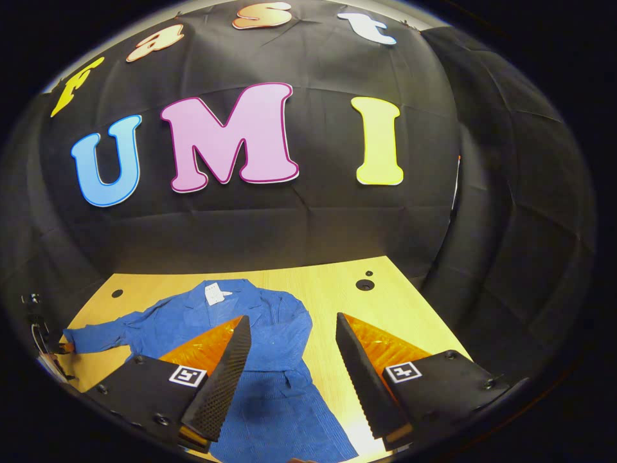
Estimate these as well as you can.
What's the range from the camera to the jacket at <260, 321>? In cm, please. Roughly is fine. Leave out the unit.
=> 44
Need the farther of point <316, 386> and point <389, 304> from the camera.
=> point <389, 304>
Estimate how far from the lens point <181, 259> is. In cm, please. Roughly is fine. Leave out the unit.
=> 60
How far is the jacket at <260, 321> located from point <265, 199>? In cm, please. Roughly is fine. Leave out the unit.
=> 36
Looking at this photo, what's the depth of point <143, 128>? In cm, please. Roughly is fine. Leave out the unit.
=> 37
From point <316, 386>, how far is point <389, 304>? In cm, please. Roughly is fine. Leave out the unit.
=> 31
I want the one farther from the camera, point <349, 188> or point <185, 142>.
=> point <349, 188>
